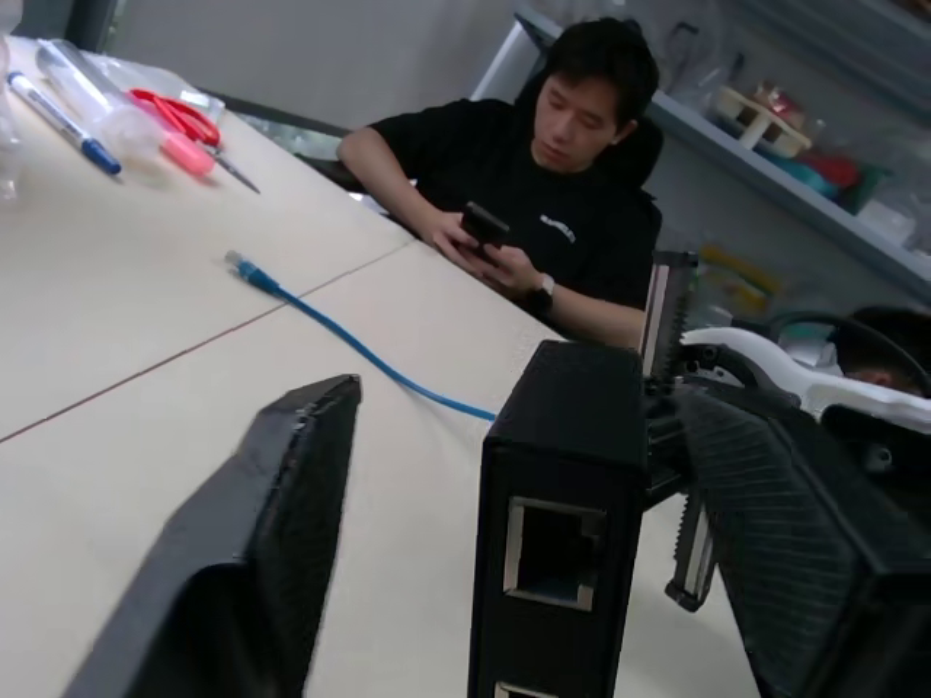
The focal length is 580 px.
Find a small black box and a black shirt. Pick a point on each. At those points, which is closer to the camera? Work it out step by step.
Small black box: pixel (563, 458), depth ~ 8.3 cm
Black shirt: pixel (586, 229), depth ~ 104.6 cm
Comparison: 8.3 < 104.6
Closer to the camera: small black box
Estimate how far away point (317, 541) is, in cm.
7.7
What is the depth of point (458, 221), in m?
0.89
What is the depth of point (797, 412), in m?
0.08
